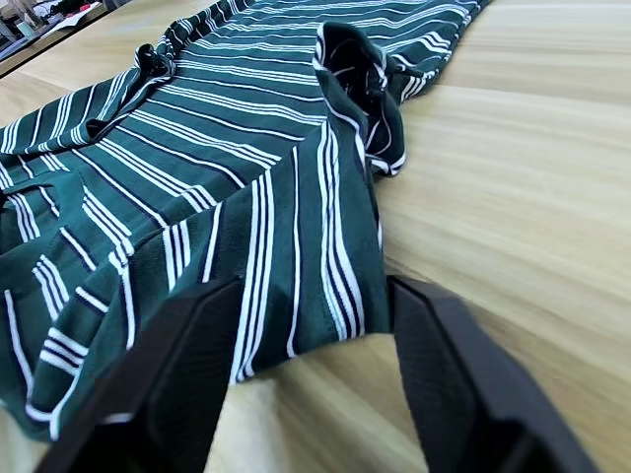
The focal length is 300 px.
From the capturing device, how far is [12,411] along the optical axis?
0.354 feet

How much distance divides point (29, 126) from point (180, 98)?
0.159 m

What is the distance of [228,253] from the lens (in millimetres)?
121

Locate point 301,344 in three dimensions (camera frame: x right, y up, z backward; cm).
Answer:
(-0.5, -3.0, -9.8)

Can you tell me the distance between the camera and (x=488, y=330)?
89 millimetres

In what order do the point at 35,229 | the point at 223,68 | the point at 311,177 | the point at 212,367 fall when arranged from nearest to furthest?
the point at 212,367, the point at 311,177, the point at 35,229, the point at 223,68

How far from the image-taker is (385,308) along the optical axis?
9.3 cm

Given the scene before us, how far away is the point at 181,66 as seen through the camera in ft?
1.039

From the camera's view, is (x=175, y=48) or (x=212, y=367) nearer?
(x=212, y=367)

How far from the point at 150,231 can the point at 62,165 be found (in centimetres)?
17.1

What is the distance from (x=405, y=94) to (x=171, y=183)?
141 mm

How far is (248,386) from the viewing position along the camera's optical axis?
3.94 inches

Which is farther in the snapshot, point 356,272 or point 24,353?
point 24,353

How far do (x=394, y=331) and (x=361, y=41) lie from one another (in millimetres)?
116

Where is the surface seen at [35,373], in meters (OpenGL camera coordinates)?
(-0.111, -0.047, -0.117)

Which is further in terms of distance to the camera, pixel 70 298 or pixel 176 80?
pixel 176 80

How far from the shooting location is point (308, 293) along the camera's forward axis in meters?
0.102

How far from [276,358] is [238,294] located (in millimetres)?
25

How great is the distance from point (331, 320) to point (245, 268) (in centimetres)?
4.1

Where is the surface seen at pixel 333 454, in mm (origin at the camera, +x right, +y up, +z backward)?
(5, -55, -82)

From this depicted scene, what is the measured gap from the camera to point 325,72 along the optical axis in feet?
0.400

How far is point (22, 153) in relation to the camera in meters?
0.274

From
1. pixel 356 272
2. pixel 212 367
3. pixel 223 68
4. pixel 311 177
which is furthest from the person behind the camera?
pixel 223 68
